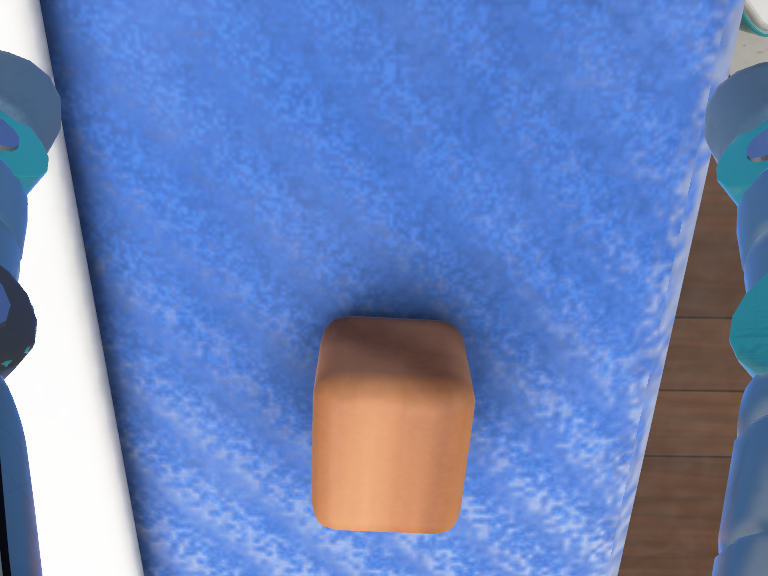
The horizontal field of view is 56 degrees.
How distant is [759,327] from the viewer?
2.51 inches

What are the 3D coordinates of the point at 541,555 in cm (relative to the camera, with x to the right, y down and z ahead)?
(6.0, 10.3, 27.7)

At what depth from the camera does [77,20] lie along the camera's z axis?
191 mm

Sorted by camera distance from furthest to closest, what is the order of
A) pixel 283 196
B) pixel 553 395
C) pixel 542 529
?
pixel 542 529 > pixel 553 395 > pixel 283 196

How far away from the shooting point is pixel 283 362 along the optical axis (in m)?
0.238

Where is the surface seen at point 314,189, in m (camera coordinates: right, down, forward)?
(-0.020, -0.029, 0.212)

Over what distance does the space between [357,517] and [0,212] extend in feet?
0.516

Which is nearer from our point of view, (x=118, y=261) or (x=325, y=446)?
(x=325, y=446)

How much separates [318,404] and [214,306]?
56 millimetres

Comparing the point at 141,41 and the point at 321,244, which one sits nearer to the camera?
the point at 141,41

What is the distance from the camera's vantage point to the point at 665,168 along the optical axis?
21.0cm

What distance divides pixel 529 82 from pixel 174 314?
129mm

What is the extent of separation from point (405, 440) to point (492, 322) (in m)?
0.055

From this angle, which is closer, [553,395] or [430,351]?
[430,351]

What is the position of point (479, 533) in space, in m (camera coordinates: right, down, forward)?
(0.036, 0.092, 0.272)

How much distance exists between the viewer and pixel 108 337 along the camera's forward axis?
0.234m

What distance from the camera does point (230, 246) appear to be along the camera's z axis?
0.722ft

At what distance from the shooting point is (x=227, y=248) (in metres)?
0.220

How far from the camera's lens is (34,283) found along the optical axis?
0.209 meters

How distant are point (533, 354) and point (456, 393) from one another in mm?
53

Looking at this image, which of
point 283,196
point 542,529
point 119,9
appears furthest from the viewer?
point 542,529

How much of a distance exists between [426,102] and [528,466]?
0.442 feet

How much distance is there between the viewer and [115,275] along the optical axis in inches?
8.83
